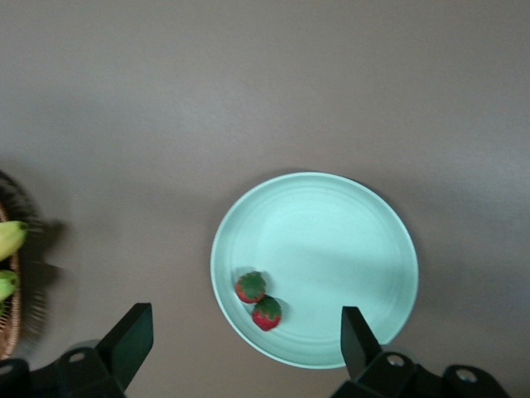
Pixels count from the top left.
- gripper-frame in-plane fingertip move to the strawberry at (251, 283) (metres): left by 0.01, then down by 0.03
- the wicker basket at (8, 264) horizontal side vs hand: left
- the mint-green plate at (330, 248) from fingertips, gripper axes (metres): right by 0.07, then up by 0.00, then forward by 0.16
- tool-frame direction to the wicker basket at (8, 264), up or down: down
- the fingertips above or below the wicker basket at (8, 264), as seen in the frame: below
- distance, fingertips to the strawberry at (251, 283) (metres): 0.16
